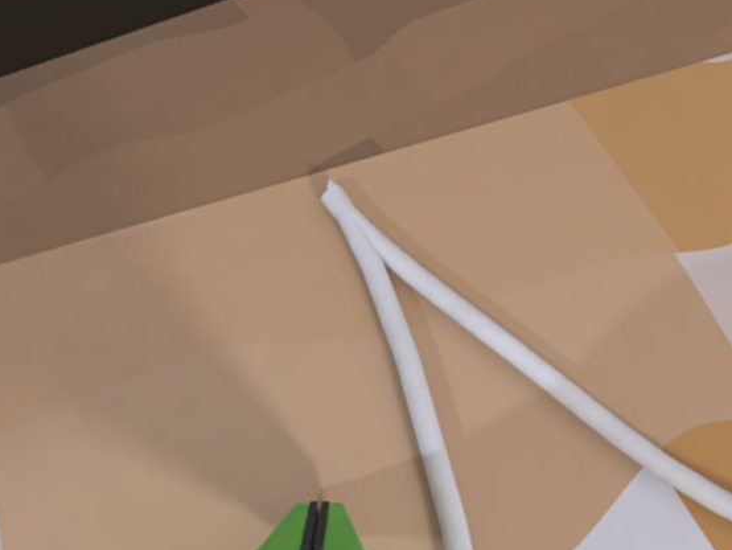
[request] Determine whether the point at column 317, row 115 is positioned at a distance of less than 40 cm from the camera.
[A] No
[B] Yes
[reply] [B] Yes
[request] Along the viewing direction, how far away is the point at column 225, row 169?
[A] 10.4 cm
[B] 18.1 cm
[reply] [B] 18.1 cm
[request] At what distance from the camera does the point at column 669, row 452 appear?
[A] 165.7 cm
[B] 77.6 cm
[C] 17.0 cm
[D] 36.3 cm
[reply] [C] 17.0 cm
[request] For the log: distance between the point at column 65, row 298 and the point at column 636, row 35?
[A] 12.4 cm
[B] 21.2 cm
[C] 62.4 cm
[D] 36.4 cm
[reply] [B] 21.2 cm
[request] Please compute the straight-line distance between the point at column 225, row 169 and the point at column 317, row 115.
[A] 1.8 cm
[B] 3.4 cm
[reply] [B] 3.4 cm
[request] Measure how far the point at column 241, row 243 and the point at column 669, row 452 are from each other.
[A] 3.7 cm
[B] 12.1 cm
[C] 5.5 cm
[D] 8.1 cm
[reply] [B] 12.1 cm
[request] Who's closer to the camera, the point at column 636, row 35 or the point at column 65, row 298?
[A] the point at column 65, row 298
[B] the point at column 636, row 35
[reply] [A] the point at column 65, row 298
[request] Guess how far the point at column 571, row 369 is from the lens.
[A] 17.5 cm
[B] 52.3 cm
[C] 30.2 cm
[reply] [A] 17.5 cm
